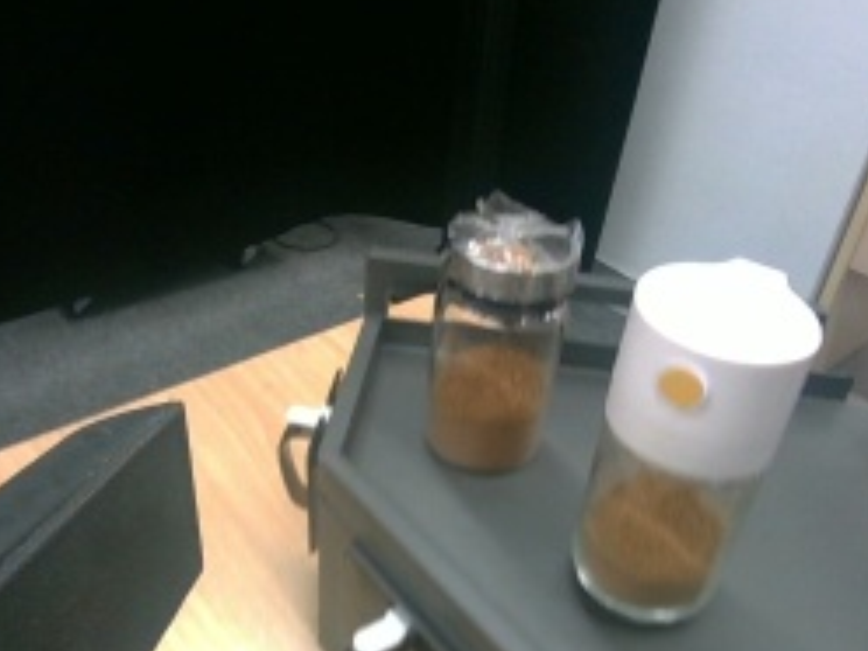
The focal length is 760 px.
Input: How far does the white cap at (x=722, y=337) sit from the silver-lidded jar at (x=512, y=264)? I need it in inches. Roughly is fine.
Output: 4 inches
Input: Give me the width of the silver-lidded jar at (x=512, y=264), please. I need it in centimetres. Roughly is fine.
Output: 5 centimetres
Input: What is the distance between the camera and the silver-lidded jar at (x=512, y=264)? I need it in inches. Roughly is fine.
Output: 12 inches
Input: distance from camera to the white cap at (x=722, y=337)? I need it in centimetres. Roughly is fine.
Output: 23 centimetres
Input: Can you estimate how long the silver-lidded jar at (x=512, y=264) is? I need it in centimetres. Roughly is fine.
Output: 12 centimetres
